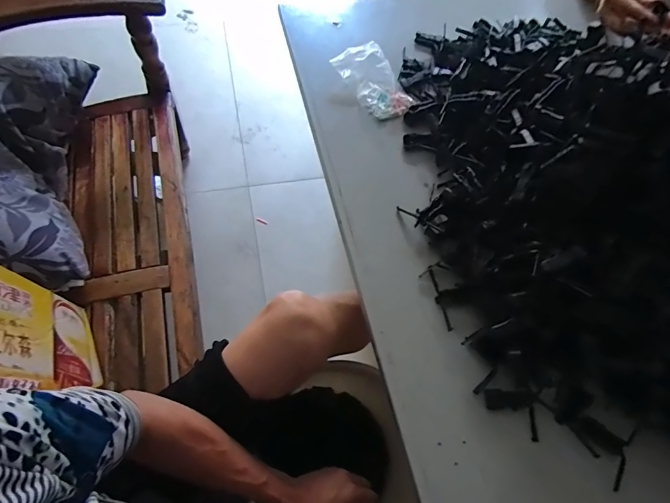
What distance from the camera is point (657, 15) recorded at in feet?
2.147

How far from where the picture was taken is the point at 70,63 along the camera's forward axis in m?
0.782

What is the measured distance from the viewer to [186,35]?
1489mm

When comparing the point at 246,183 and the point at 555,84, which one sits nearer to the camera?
the point at 555,84

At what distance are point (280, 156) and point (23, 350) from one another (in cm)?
95.5

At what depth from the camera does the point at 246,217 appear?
1120 mm

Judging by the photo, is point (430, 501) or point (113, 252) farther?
point (113, 252)

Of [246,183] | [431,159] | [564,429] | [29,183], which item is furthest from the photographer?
[246,183]

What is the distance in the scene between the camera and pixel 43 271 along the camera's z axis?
63.6 cm

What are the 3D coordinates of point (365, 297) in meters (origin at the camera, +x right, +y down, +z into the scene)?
(0.035, 0.057, 0.474)

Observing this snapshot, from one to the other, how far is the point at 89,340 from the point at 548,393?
692mm

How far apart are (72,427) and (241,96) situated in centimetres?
132.9

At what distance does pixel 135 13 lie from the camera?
2.478 ft

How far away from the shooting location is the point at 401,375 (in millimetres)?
446

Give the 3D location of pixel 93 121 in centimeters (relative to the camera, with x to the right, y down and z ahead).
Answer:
(-57.8, -31.0, 86.3)

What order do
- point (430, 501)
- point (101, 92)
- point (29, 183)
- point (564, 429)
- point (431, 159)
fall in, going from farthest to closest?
1. point (101, 92)
2. point (29, 183)
3. point (431, 159)
4. point (564, 429)
5. point (430, 501)

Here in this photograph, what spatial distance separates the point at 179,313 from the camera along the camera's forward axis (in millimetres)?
695

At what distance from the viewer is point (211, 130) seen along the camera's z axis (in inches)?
50.13

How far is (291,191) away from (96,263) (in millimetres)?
659

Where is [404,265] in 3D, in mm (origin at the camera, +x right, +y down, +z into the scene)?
(87, 18, 503)

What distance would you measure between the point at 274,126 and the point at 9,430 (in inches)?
49.43

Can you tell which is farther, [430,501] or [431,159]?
[431,159]

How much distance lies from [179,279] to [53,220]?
0.880 feet
